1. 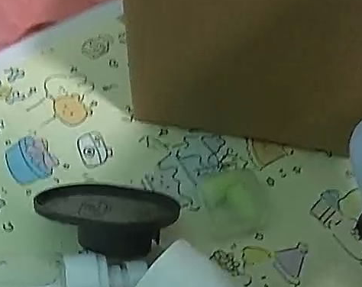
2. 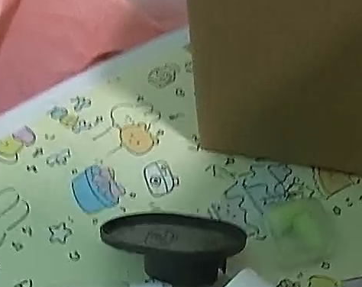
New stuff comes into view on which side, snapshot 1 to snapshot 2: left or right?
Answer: left
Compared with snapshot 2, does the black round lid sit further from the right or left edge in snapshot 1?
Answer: right
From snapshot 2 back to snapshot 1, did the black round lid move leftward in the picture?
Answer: yes
